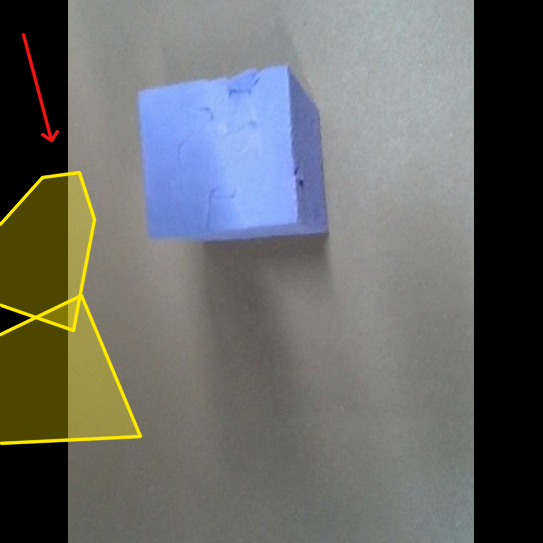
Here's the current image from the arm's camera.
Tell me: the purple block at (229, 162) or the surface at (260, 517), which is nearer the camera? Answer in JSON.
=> {"result": "purple block at (229, 162)"}
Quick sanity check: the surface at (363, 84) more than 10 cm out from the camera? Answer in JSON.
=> {"result": true}
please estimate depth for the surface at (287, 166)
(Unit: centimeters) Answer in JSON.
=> {"result_cm": 20.4}
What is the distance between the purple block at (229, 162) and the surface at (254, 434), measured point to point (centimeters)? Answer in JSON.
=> {"result_cm": 13.4}
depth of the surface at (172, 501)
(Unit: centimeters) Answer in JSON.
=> {"result_cm": 28.1}
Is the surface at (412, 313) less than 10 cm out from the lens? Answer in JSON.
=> {"result": false}
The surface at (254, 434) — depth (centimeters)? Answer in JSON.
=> {"result_cm": 27.0}
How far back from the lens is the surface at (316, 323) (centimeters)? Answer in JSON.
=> {"result_cm": 26.1}
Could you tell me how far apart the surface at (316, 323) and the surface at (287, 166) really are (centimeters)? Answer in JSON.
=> {"result_cm": 8.6}
